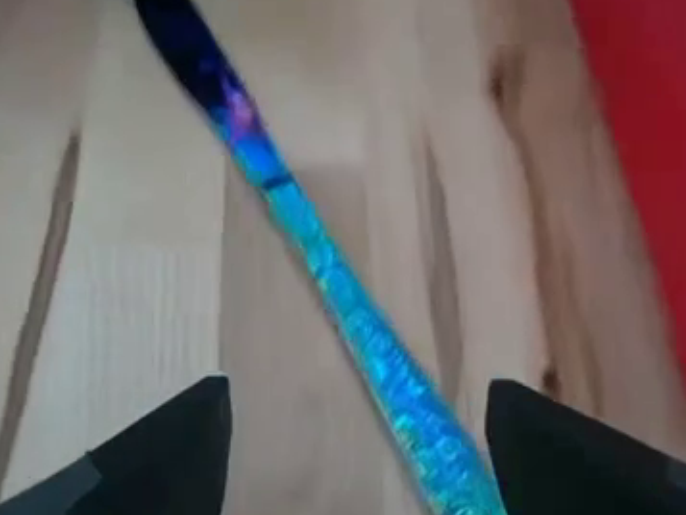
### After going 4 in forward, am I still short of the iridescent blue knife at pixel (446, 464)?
No.

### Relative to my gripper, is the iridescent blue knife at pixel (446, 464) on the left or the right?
Right.

